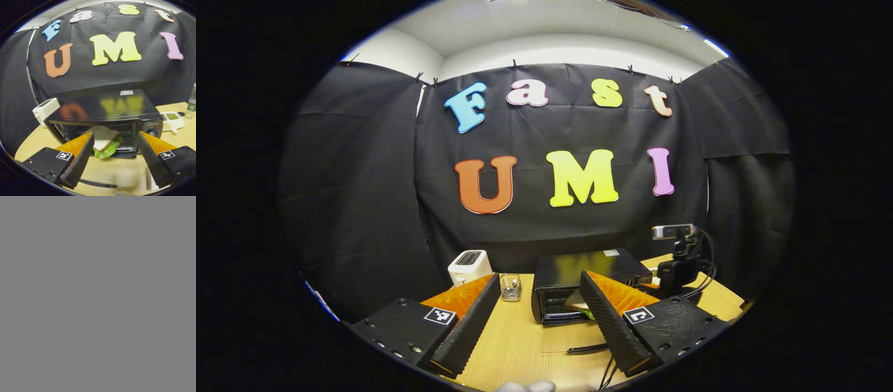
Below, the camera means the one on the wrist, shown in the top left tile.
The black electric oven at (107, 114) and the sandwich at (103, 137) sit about 5.0 inches from each other.
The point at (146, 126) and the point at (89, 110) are 6.5 inches apart.
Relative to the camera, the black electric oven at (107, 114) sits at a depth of 8.4 inches.
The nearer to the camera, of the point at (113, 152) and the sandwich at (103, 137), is the point at (113, 152).
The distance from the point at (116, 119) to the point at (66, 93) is 21.5 inches.
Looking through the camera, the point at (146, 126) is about 6.2 inches away.
